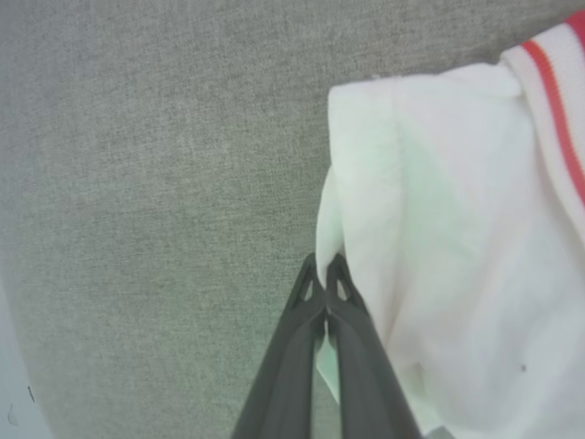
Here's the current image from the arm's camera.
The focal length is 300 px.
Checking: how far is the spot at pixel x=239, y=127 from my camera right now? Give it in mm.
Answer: 131
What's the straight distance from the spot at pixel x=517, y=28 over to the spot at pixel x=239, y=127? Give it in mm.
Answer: 109
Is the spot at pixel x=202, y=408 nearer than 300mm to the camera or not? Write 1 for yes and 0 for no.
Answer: 1
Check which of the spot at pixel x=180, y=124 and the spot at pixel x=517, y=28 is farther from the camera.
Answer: spot at pixel x=180, y=124
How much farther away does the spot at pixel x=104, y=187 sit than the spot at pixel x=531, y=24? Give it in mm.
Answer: 84
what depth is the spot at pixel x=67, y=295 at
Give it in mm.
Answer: 182
